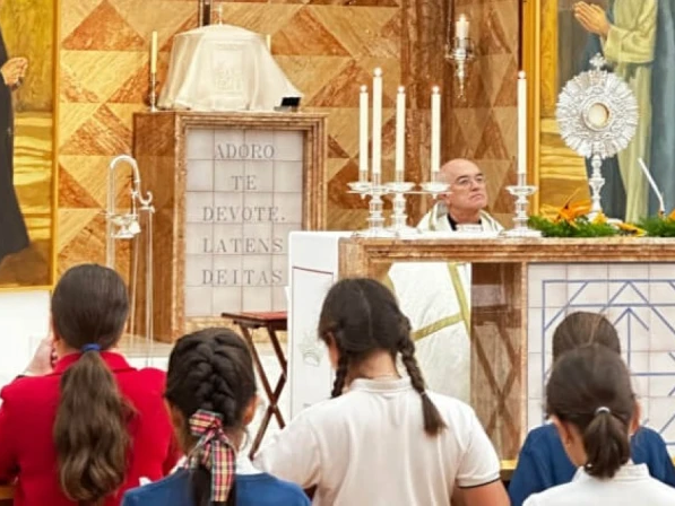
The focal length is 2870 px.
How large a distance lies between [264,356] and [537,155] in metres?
2.42

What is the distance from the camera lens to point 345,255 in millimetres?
11590

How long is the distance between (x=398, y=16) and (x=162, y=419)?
16309 millimetres

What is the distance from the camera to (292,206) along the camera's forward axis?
21360 millimetres

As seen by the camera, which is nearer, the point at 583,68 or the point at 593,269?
the point at 593,269

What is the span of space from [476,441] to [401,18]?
53.9ft

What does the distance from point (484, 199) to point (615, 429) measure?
9.64 m

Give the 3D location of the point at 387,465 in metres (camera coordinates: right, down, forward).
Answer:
(0.12, 0.52, 7.02)

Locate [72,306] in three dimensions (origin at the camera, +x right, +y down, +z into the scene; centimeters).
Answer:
(-66, 13, 718)

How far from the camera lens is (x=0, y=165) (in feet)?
60.8

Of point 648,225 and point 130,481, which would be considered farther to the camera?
point 648,225

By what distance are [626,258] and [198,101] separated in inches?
381

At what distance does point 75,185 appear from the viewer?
2199 centimetres

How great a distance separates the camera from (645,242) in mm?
11689

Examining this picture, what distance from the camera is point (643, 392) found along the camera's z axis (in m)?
11.6

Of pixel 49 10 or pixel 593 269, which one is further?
pixel 49 10

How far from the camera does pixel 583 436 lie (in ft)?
19.2

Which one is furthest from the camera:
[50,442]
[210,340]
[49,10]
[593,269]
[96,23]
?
[96,23]

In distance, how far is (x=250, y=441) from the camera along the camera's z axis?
634 cm

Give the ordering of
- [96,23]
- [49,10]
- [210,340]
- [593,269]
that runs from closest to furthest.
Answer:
[210,340] < [593,269] < [49,10] < [96,23]

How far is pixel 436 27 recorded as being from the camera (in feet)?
76.2

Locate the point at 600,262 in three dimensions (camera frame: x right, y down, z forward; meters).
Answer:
(1.07, 0.04, 11.62)

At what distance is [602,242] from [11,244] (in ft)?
25.4
